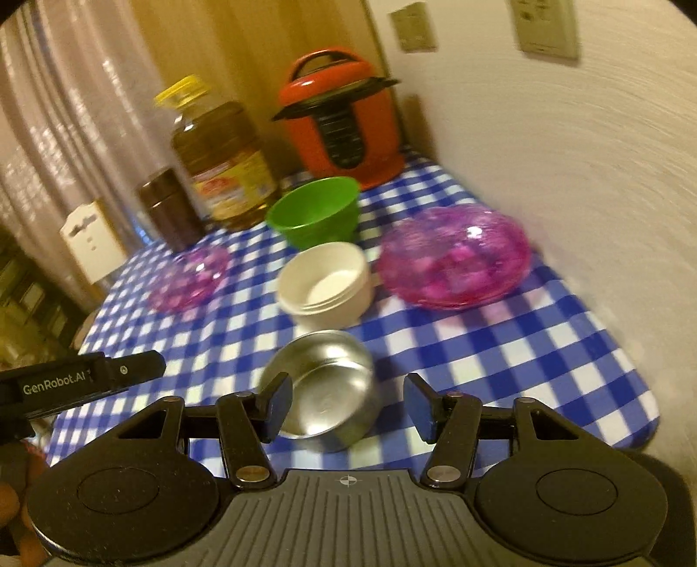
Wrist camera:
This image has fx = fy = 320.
depth order the spot at [247, 260] vs the steel bowl at [325, 395] - farther = the spot at [247, 260]
foreground pick, the spot at [412, 83] vs the spot at [312, 353] = the spot at [312, 353]
proximity winner the spot at [230, 131] vs the spot at [130, 98] = the spot at [230, 131]
the green bowl at [315, 210] depth value = 54.6 cm
